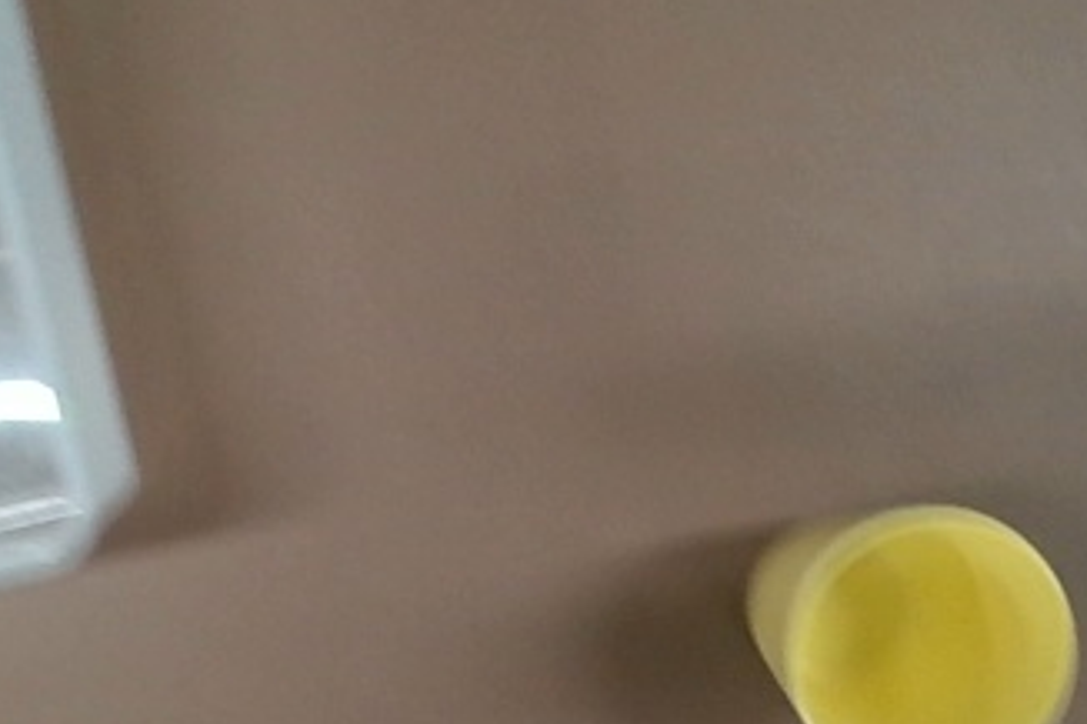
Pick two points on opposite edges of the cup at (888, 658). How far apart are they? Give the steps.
True size ≈ 7.8 cm
Endpoints: (782, 681), (1072, 621)
Apparent size = sqrt((1072 - 782)^2 + (681 - 621)^2) = 296 px
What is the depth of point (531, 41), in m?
0.403
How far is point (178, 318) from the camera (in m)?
0.409
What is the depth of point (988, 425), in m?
0.419
